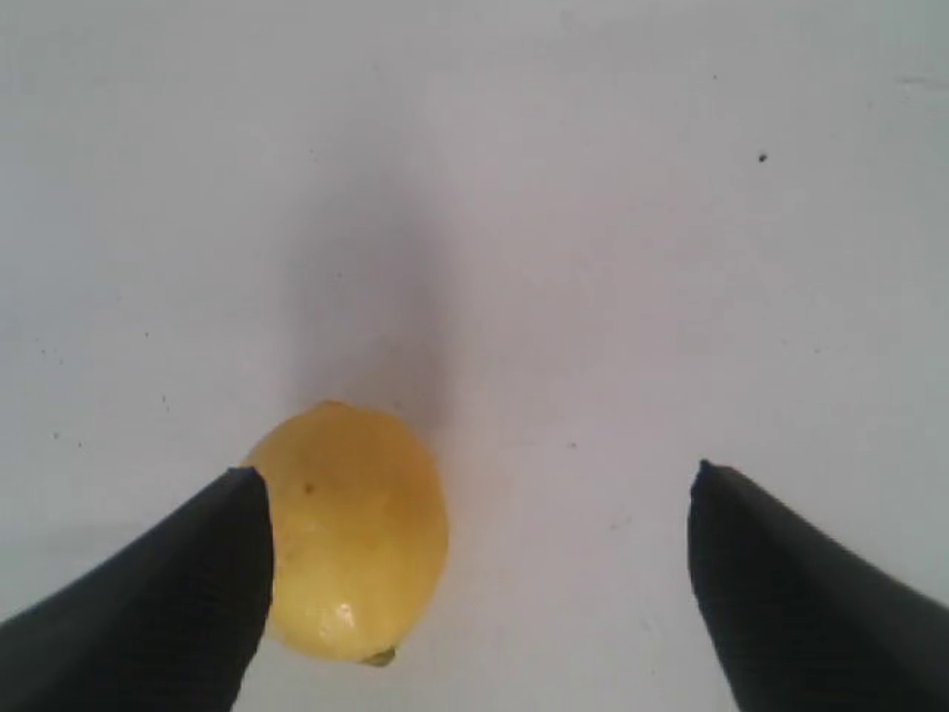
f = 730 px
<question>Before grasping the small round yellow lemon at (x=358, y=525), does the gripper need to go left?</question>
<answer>Yes.</answer>
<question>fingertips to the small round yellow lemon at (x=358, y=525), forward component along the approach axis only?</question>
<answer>Around 3.6 centimeters forward.</answer>
